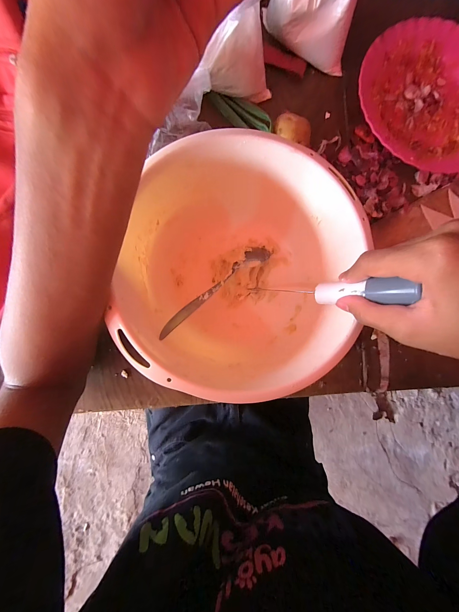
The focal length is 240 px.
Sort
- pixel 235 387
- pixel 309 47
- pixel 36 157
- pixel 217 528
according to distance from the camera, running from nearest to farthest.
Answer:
1. pixel 36 157
2. pixel 235 387
3. pixel 217 528
4. pixel 309 47

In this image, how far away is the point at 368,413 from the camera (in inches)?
43.39

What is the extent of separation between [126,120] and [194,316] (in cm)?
20.8

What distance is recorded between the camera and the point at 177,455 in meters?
0.392

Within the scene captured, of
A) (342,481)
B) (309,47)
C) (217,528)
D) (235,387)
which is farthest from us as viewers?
(342,481)

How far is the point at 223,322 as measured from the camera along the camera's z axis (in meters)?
0.305

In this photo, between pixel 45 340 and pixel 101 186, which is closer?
pixel 101 186

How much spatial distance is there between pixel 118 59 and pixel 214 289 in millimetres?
186

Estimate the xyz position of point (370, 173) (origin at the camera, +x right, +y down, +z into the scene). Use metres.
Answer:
(0.199, -0.187, 0.336)

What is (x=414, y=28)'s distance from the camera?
0.331m

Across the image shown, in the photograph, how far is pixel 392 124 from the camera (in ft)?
1.111

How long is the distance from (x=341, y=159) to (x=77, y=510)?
142.3 centimetres

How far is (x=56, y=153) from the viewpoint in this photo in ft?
0.355

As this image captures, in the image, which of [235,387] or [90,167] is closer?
[90,167]

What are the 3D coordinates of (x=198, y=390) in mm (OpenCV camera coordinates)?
(-27, 72, 202)

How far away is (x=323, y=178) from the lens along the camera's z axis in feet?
0.760

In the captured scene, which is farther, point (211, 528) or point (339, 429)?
point (339, 429)

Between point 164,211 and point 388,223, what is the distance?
11.74 inches

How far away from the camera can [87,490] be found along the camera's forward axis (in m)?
0.962

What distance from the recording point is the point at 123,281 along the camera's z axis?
0.218 meters

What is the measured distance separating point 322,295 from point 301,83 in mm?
327

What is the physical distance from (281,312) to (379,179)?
236mm

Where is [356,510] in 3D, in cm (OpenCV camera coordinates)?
(54.6, 87.8, 102.1)
